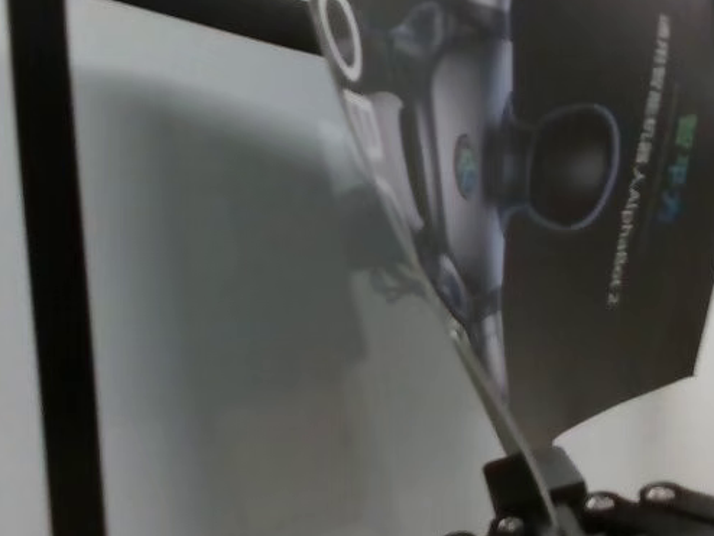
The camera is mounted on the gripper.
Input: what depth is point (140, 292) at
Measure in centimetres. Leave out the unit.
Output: 26.6
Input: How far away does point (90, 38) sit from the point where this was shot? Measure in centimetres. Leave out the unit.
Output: 25.3
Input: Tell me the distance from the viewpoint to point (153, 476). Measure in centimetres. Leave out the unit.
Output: 27.0
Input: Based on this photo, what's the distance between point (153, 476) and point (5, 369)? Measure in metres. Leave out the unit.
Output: 0.063
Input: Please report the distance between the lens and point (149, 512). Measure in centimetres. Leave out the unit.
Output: 26.9
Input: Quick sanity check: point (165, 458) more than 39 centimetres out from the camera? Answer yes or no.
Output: no
